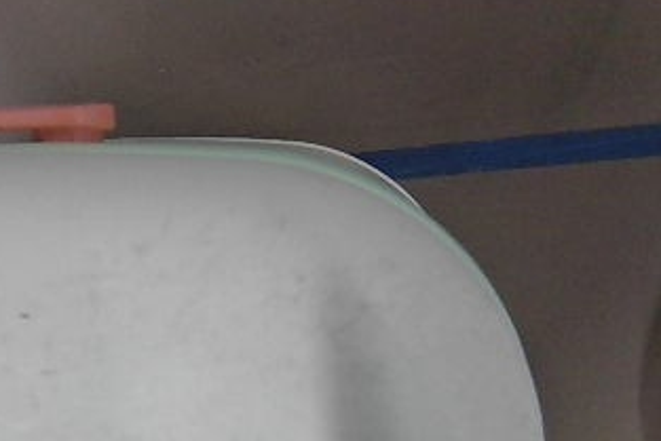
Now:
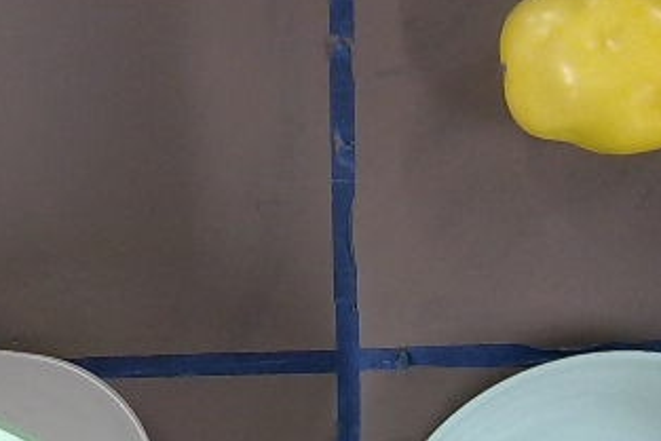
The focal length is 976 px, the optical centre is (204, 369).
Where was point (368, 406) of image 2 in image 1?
out of view
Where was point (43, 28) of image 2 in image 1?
out of view
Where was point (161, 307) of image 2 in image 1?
[445, 76]
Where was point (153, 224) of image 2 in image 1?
out of view
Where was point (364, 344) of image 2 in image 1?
out of view
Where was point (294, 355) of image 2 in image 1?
[633, 132]
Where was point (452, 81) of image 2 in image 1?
out of view
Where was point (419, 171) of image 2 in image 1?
out of view
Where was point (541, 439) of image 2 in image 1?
out of view
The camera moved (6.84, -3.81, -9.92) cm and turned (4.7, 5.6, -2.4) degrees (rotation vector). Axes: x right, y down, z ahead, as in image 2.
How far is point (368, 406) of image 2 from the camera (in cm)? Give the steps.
In image 1: out of view, so can't triangulate
Depth by eye ≈ 42.7 cm
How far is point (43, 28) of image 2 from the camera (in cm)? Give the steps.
In image 1: out of view, so can't triangulate
Depth by eye ≈ 40.9 cm
